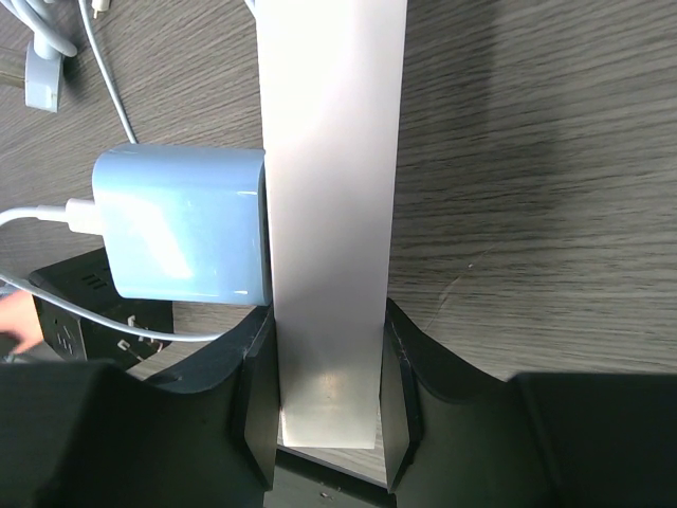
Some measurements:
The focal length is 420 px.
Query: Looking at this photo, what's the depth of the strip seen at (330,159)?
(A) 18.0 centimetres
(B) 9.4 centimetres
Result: (B)
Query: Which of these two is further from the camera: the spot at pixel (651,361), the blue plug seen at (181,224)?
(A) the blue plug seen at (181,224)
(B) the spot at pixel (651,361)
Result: (B)
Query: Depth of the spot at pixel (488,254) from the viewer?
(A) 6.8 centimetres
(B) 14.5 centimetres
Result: (B)
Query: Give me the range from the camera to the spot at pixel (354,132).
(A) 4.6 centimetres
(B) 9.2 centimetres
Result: (B)
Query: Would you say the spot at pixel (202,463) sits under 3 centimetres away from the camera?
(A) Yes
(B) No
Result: (B)
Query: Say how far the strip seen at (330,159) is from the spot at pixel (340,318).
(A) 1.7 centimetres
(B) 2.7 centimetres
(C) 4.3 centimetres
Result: (C)
